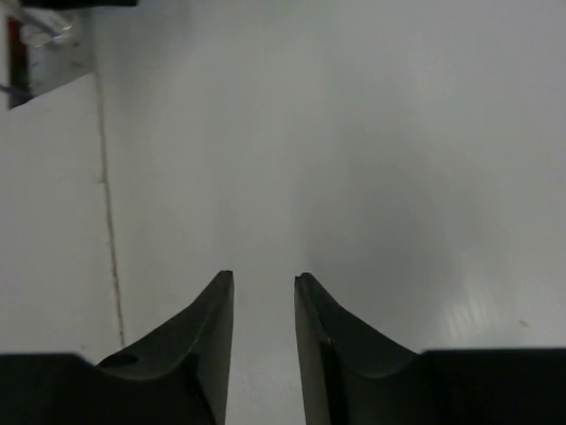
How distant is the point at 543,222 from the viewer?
0.968 feet

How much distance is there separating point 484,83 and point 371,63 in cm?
9.1

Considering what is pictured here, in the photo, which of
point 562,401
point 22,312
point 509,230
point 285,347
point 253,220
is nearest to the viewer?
point 562,401

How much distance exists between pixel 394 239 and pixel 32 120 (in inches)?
16.42

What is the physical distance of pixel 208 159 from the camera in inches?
15.25

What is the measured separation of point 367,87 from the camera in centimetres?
35.4

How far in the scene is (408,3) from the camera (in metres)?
0.36

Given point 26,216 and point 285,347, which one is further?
point 26,216

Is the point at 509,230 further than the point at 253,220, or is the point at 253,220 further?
the point at 253,220

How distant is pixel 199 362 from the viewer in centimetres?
7.4

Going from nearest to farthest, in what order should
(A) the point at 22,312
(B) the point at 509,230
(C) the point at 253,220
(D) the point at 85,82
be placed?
(B) the point at 509,230 < (C) the point at 253,220 < (A) the point at 22,312 < (D) the point at 85,82

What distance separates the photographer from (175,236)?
1.256 feet

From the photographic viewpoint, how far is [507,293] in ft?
0.96

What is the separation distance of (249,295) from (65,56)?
0.35 m

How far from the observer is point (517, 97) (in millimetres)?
317

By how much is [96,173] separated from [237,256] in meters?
0.18

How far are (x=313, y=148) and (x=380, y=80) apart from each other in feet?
0.26

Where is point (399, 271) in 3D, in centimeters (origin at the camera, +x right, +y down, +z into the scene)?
(8.8, 4.5, 31.8)

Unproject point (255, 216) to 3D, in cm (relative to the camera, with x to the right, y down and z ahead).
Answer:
(-2.4, 0.3, 36.2)

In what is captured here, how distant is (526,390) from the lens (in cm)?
3.2

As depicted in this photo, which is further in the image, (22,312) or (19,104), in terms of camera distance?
(19,104)

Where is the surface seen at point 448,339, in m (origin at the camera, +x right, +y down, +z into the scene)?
(0.118, 0.091, 0.298)

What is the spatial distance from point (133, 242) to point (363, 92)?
0.823 ft
